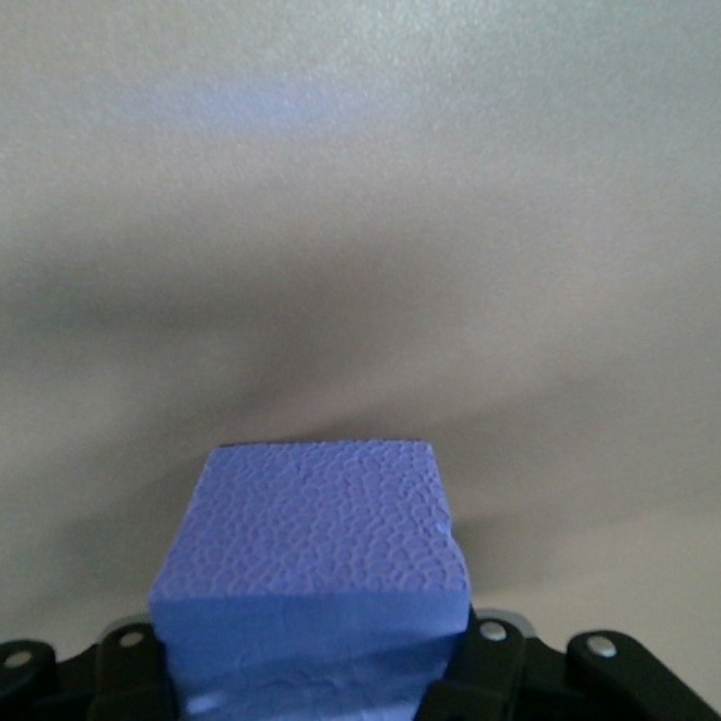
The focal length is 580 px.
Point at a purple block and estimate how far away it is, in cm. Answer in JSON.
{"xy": [311, 589], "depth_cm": 10.9}
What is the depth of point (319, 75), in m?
0.12
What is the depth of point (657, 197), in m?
0.14
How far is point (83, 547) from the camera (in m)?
0.17
